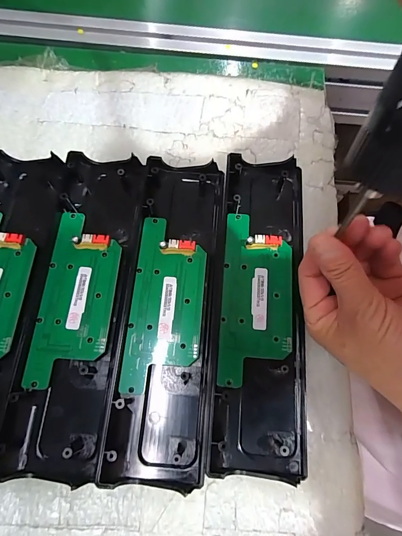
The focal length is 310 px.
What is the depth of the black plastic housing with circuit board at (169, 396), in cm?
24.4
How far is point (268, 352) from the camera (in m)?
0.231
